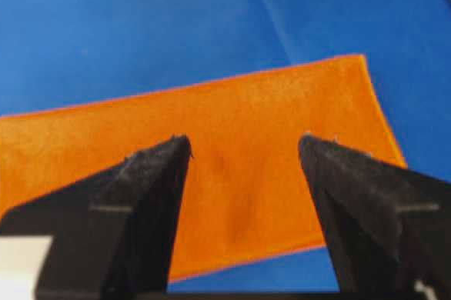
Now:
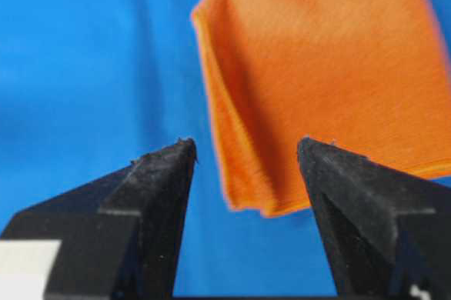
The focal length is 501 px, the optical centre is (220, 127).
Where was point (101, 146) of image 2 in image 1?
out of view
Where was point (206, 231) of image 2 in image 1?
out of view
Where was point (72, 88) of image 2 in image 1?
out of view
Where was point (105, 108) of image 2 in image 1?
out of view
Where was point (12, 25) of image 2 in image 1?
out of view
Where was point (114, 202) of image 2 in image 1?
on the gripper
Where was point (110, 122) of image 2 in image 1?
out of view
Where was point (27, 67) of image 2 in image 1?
out of view
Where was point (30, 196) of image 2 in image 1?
out of view
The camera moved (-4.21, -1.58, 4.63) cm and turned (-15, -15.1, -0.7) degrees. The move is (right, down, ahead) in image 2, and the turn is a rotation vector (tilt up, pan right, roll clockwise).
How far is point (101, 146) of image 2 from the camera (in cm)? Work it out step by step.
In image 1: out of view, so can't triangulate
Depth ≈ 33.2 cm
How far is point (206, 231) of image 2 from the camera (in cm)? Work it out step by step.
In image 1: out of view, so can't triangulate
Depth ≈ 29.9 cm
